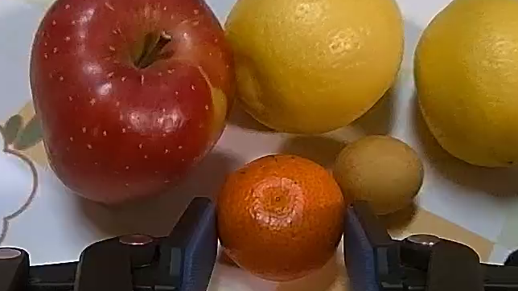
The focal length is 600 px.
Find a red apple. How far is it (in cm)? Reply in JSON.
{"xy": [133, 84], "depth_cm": 15.1}
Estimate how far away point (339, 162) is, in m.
0.18
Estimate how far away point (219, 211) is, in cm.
15.4
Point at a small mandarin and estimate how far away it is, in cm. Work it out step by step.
Position in the image: (281, 216)
Edge pixels: (281, 154), (281, 281)
Size in pixels = 281 - 154 = 127 px
Physical size ~ 3.4 cm
Depth = focal length * physical size / size in pixels = 600 * 3.4 / 127 = 16.1 cm
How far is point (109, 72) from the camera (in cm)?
15.0
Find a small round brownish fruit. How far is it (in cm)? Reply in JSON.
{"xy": [380, 176], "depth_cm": 17.5}
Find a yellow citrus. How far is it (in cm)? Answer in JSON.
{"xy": [315, 47], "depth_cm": 17.5}
